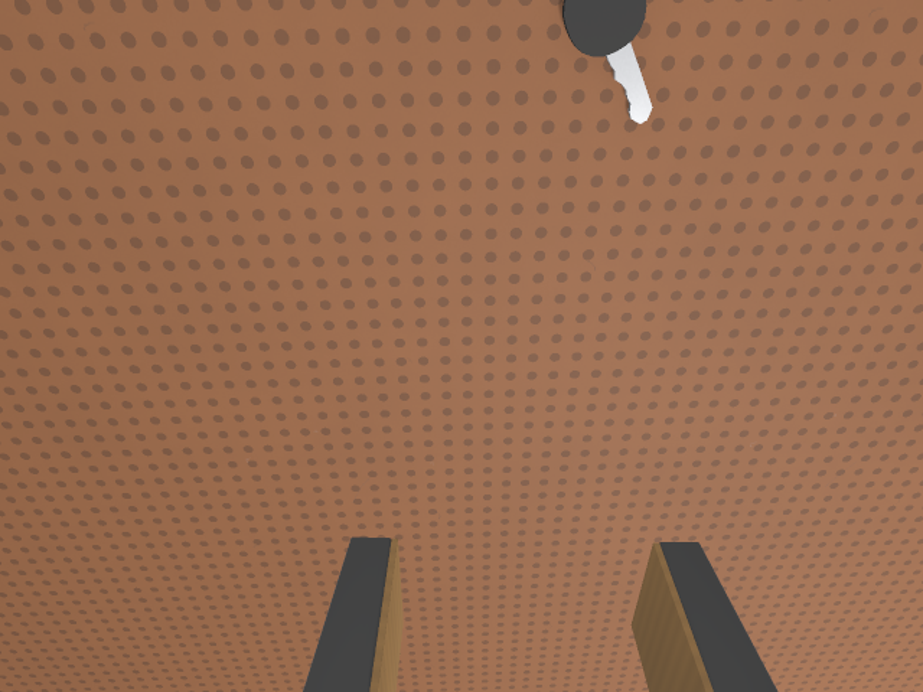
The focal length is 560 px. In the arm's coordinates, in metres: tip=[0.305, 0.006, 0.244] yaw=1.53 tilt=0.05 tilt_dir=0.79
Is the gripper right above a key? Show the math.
Key: pixel (612, 42)
Spot straight below the gripper: (474, 238)
Offset right in the picture ≈ 0.042 m
Offset up in the picture ≈ 0.067 m
Picture right, in the arm's axes = (cos(yaw), sin(yaw)) = (cos(1.53), sin(1.53)) = (0.041, 0.999)
Picture up, in the arm's axes = (-sin(yaw), cos(yaw)) = (-0.999, 0.041)
Move = offset right · picture right + offset up · picture up = 0.042 · (0.041, 0.999) + 0.067 · (-0.999, 0.041) = (-0.065, 0.045) m
Goal = tip + move = (0.305, 0.006) + (-0.065, 0.045) = (0.240, 0.051) m
Length of the move = √((-0.065)² + 0.045²) = 0.079 m
Lined up (within 0.02 m)? 0.079 ≥ 0.02, so no
